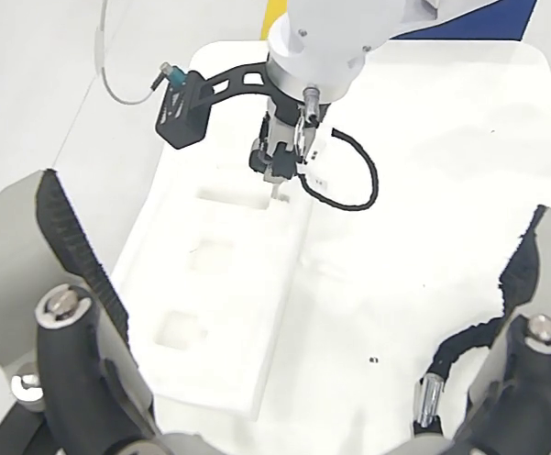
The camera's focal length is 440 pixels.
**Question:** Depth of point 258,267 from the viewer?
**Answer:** about 51.3 centimeters

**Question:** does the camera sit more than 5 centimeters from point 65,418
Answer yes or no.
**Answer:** yes

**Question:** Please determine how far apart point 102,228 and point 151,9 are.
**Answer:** about 103.7 centimeters

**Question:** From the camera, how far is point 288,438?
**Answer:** about 45.4 centimeters

